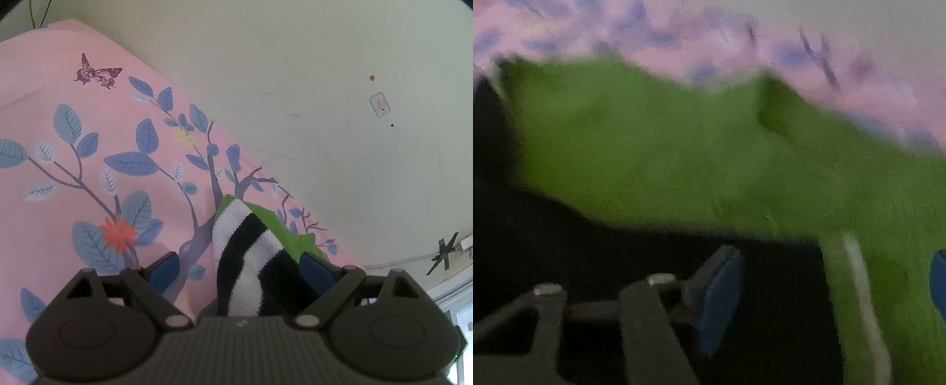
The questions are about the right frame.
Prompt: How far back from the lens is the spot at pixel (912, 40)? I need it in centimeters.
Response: 32.8 cm.

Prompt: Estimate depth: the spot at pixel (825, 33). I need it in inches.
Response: 14.6 in.

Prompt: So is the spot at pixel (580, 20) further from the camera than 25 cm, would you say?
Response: Yes.

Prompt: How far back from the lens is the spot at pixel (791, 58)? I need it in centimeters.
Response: 36.2 cm.

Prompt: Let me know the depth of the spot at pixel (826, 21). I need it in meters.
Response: 0.367 m.

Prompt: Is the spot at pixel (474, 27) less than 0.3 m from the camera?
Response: No.

